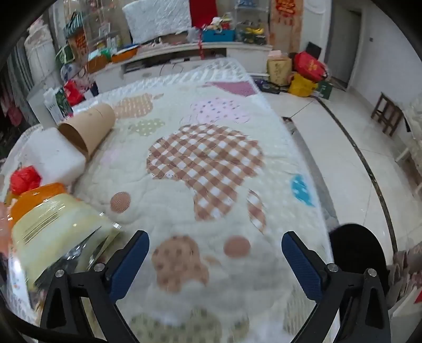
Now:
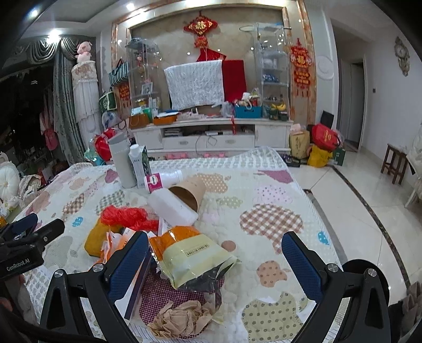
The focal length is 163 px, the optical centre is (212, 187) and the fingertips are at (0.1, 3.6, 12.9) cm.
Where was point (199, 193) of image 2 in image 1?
[93, 124]
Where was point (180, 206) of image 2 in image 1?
[56, 151]
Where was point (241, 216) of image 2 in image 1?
[152, 147]
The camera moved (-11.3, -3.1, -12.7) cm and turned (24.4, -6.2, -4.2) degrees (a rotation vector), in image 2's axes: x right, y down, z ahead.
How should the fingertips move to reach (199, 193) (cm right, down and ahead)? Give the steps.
Same point in image 1: (93, 124)
Lens distortion: too large to triangulate
Estimated depth ≈ 33.1 cm
Right of the camera = (x − centre x) × depth ÷ focal length = (199 − 212) × 33.1 ÷ 163 = -2.6 cm
Down from the camera = (y − centre y) × depth ÷ focal length = (193 − 187) × 33.1 ÷ 163 = 1.2 cm
From the fingertips = (right, down, depth) − fingertips = (-2.6, 1.2, 33.1) − (0.1, 3.6, 12.9) = (-2.7, -2.4, 20.2) cm
Between the fingers? no
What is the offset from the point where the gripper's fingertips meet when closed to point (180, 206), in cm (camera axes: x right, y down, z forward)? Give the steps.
Same point in image 1: (56, 151)
Lens distortion: too large to triangulate
Estimated depth ≈ 28.5 cm
Right of the camera = (x − centre x) × depth ÷ focal length = (180 − 212) × 28.5 ÷ 163 = -5.6 cm
Down from the camera = (y − centre y) × depth ÷ focal length = (206 − 187) × 28.5 ÷ 163 = 3.3 cm
From the fingertips = (right, down, depth) − fingertips = (-5.6, 3.3, 28.5) − (0.1, 3.6, 12.9) = (-5.7, -0.3, 15.6) cm
Between the fingers? no
